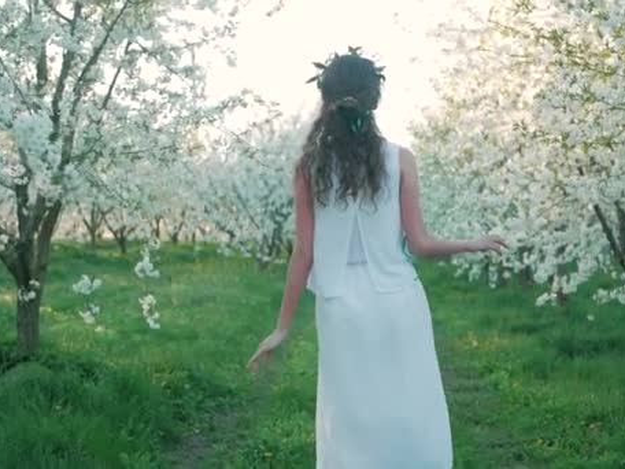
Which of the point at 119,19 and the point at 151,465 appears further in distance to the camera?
the point at 119,19

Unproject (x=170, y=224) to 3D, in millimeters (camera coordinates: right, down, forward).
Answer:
(-6508, -472, 50043)

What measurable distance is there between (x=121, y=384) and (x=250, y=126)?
2992mm

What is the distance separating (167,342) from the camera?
13.2 metres

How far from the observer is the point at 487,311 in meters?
17.2

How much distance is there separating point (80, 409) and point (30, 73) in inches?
130

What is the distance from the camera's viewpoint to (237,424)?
914cm

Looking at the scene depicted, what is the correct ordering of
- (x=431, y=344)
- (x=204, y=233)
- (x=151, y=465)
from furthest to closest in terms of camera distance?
1. (x=204, y=233)
2. (x=151, y=465)
3. (x=431, y=344)

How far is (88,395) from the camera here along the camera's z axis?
843cm

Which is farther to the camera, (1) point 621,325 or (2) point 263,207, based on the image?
(2) point 263,207

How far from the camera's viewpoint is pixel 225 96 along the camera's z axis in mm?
10336

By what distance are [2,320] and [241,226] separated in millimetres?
8223

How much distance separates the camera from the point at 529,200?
11.7 m

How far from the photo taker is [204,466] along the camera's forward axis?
7755mm

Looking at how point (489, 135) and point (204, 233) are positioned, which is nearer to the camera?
point (489, 135)

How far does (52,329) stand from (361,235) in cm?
999

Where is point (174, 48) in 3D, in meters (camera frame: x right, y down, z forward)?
(-1.26, -1.70, 9.98)

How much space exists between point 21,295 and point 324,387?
244 inches

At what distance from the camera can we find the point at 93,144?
9329 mm

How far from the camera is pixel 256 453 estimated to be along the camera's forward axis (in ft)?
25.3

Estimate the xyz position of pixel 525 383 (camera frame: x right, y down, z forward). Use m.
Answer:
(2.04, 1.43, 10.35)

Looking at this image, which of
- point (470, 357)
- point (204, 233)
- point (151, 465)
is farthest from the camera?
point (204, 233)

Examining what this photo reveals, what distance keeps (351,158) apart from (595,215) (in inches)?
364
